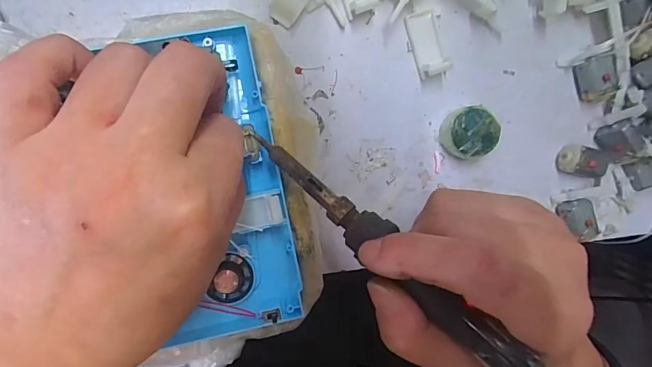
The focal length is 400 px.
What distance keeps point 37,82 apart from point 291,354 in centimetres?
30.2

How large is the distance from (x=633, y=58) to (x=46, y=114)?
0.330 meters

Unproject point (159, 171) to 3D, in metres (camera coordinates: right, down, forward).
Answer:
(-0.053, -0.004, 0.122)

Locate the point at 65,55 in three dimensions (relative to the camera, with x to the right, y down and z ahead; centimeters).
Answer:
(-9.0, -4.4, 13.1)

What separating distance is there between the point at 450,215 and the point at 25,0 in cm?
26.4

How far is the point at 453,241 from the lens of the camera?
0.145 meters

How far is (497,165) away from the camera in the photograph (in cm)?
27.7

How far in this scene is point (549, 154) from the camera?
0.281 m

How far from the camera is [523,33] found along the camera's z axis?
10.51 inches

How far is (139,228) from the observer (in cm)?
11.9

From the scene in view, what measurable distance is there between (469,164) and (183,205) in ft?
0.680

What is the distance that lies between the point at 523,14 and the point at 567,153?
3.77 inches

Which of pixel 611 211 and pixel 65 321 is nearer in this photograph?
pixel 65 321

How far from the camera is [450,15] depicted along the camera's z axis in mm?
259

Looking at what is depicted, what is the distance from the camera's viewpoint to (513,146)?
0.910 ft

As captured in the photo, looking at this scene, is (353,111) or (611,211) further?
(611,211)

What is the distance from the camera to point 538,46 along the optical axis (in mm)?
270

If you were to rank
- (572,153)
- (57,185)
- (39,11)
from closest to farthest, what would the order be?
(57,185) < (39,11) < (572,153)

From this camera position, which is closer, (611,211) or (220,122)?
(220,122)

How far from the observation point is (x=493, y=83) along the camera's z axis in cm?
26.9

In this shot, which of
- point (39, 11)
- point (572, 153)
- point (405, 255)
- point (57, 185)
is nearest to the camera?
point (57, 185)

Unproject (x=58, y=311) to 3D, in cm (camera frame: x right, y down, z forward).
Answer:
(-8.7, 4.2, 12.5)

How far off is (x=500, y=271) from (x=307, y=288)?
0.121 metres
